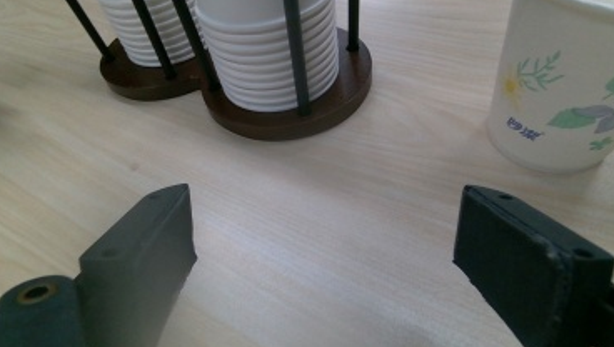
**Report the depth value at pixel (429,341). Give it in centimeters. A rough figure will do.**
Close to 13 cm.

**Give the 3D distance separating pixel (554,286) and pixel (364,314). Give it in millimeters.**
About 83 mm.

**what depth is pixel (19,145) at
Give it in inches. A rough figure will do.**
It's about 9 in away.

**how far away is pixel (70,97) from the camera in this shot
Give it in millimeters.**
I'd estimate 258 mm.

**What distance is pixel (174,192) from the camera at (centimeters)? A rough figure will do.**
Somewhere near 9 cm.

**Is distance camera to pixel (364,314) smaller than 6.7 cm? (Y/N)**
N

